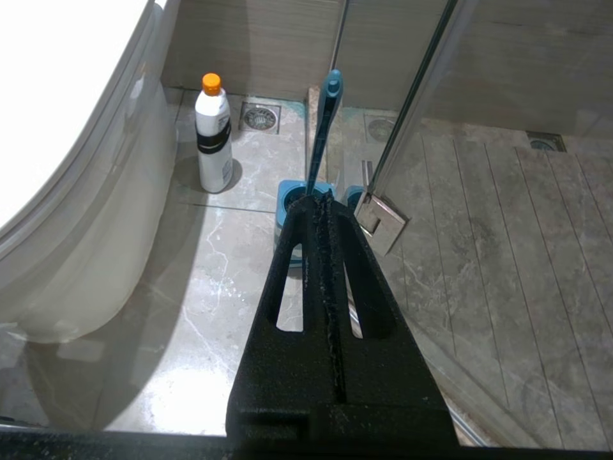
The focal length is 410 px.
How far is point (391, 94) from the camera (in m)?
0.47
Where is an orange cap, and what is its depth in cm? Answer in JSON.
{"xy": [209, 78], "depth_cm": 72.4}
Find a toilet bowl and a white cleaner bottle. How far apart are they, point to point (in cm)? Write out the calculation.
Toilet bowl: pixel (22, 145), depth ≈ 38.7 cm
White cleaner bottle: pixel (212, 112), depth ≈ 73.6 cm
Difference in the image plane ≈ 18.2 cm
Depth difference = 73.6 - 38.7 = 34.9 cm
Distance = sqrt(difference in the image plane^2 + depth difference^2) = sqrt(18.2^2 + 34.9^2) = 39.4 cm
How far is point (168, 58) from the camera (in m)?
1.00
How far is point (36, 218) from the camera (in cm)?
38.7
